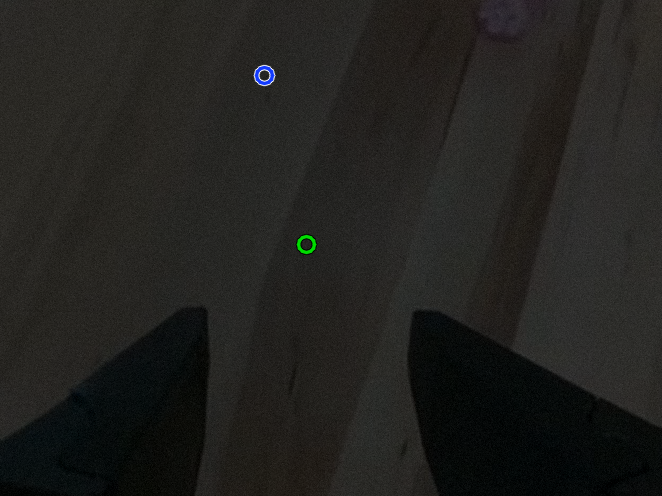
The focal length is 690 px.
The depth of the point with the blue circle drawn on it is 25.7 cm.
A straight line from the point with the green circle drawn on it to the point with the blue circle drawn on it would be 6.8 cm long.
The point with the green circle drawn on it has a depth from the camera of 24.2 cm.
